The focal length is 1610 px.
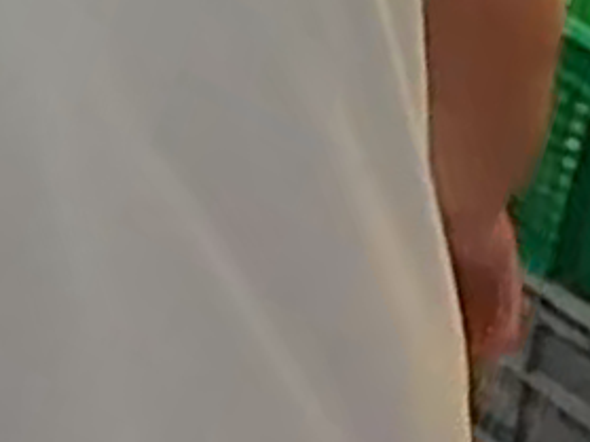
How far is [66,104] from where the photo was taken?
0.456 meters

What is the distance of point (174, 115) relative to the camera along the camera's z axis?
47.2 centimetres

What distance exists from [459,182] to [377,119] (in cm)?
29.0

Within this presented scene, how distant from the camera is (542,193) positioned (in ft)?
3.894

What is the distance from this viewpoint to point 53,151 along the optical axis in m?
0.464

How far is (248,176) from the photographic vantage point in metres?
0.498

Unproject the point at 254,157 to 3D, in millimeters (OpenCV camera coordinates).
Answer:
(-12, -20, 495)

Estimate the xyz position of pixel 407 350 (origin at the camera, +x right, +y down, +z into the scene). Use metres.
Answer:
(0.042, 0.048, 0.607)

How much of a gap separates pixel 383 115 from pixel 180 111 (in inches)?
3.63

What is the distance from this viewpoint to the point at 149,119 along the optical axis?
47.0 cm

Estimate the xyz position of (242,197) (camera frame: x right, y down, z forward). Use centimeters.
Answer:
(-1.6, -0.7, 50.3)

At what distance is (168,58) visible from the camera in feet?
1.506

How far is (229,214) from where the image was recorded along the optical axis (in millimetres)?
504

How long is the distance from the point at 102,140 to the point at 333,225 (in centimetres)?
10.3

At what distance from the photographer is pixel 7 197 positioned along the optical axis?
465 millimetres

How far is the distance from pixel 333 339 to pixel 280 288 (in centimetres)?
4.1
